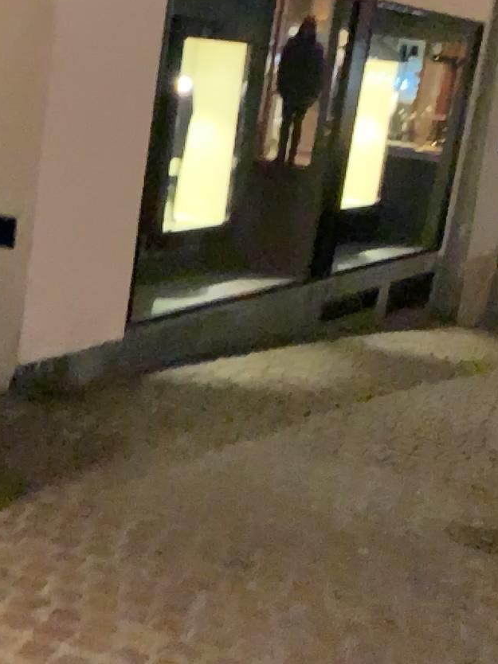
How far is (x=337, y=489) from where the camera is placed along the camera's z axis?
4.70 m

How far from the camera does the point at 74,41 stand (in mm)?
4870

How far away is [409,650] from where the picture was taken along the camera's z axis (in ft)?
11.0

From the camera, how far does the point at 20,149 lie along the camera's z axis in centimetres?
482

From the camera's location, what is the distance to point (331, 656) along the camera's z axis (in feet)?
10.6

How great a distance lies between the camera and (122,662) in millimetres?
2990
